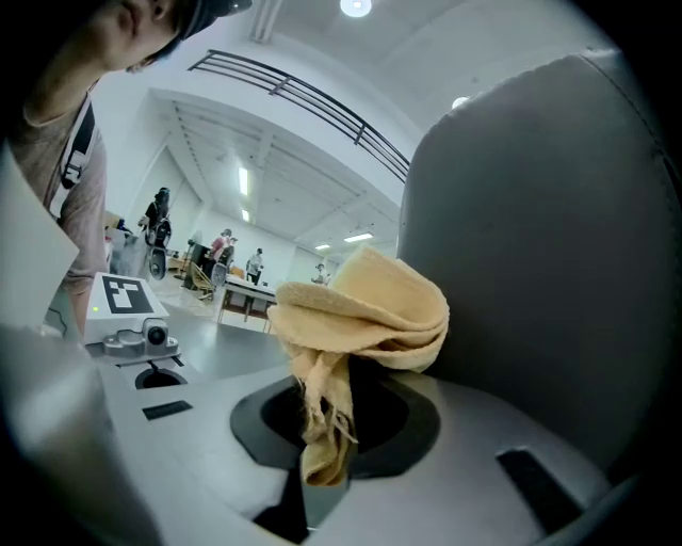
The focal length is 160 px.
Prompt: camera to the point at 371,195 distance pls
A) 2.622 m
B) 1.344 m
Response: A)

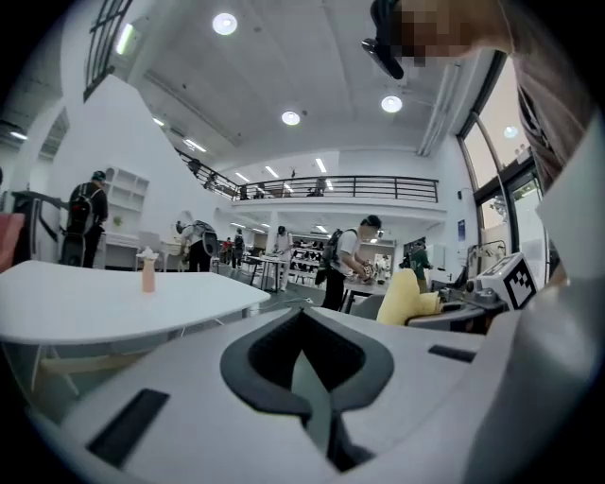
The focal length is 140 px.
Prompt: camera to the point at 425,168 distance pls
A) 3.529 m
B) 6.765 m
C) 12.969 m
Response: A)

